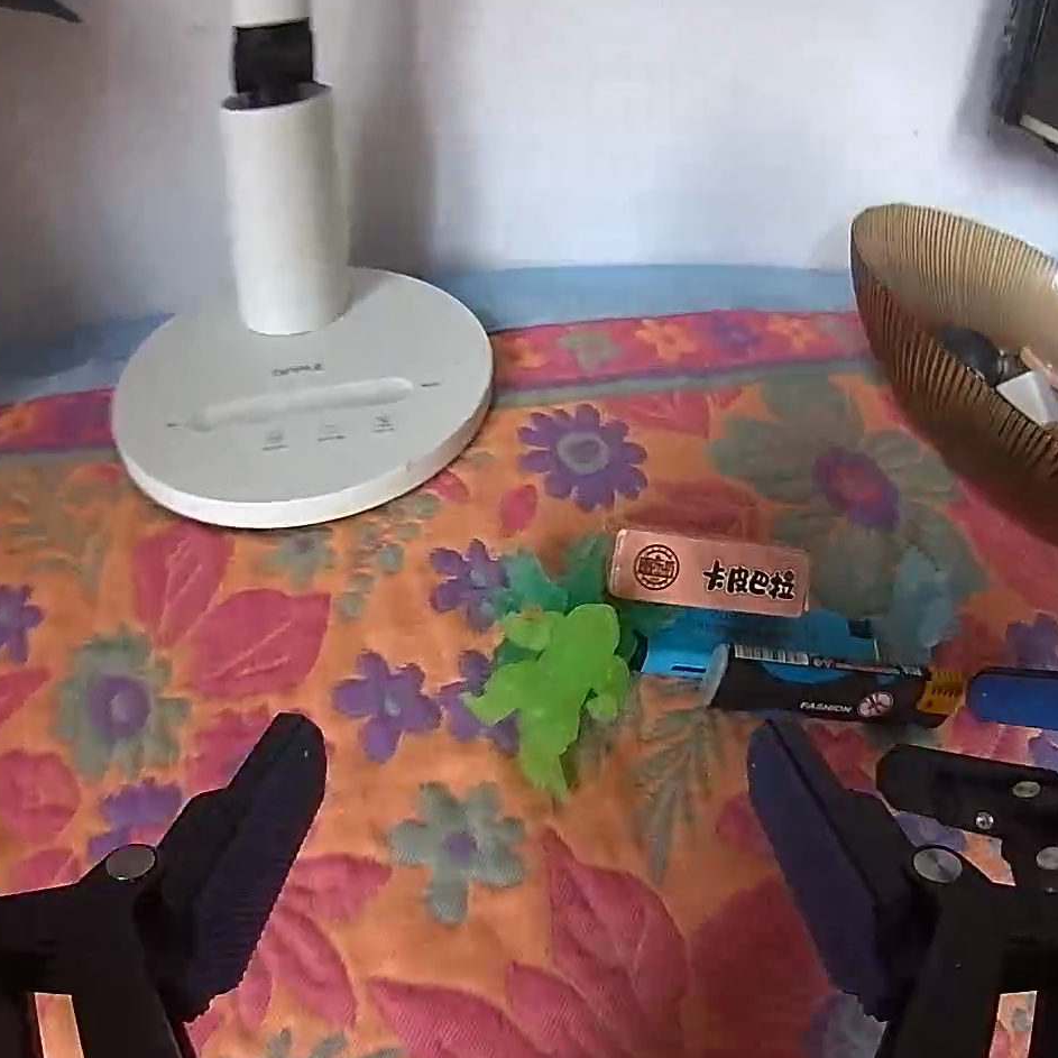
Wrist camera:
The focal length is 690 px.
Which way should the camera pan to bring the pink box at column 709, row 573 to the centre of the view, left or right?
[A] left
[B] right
B
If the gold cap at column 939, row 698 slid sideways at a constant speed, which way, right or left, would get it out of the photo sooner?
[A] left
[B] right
B
